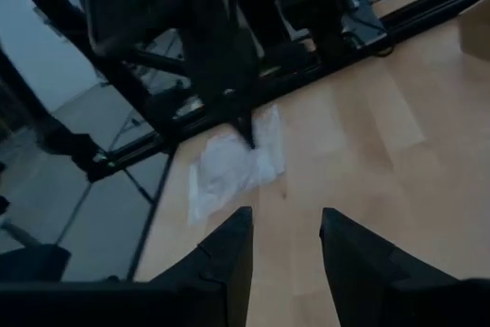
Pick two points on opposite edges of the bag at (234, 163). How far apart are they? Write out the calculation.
True span ≈ 18.0 cm
Opposite edges: (188, 190), (281, 136)
Span in pixels = sqrt((281 - 188)^2 + (190 - 136)^2) = 108 px
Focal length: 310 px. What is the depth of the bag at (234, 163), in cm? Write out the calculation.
Depth = focal length * true span / span in pixels = 310 * 18.0 / 108 = 51.7 cm
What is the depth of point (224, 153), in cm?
53.6
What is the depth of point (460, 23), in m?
0.38
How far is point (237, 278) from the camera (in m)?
0.07
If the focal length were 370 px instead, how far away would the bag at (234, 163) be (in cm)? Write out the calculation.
Depth = focal length * true span / span in pixels = 370 * 18.0 / 108 = 61.7 cm
